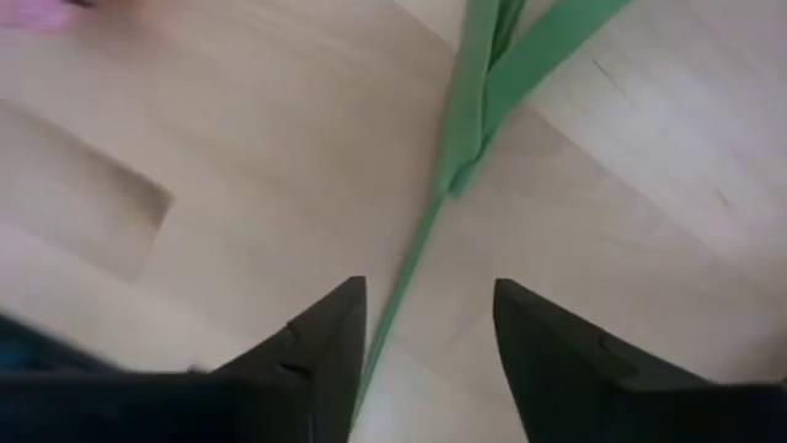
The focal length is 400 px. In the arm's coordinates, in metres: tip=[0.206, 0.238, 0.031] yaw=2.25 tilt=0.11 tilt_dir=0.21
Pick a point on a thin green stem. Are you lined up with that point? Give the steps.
Thin green stem: at (410, 265)
Going straight down, the gripper lands at: (430, 231)
Error right in the image ≈ -0.007 m
Error up in the image ≈ -0.014 m
Image right, in the arm's axes = (cos(yaw), sin(yaw)) = (cos(2.25), sin(2.25)) = (-0.628, 0.778)
Image up, in the arm's axes = (-sin(yaw), cos(yaw)) = (-0.778, -0.628)
Move = error right · image right + error up · image up = -0.007 · (-0.628, 0.778) + (-0.014) · (-0.778, -0.628) = (0.015, 0.003) m
Target = tip + move = (0.206, 0.238) + (0.015, 0.003) = (0.221, 0.241) m
Distance to move = √(0.015² + 0.003²) = 0.015 m
Lined up (within 0.02 m)? 0.015 < 0.02, so yes
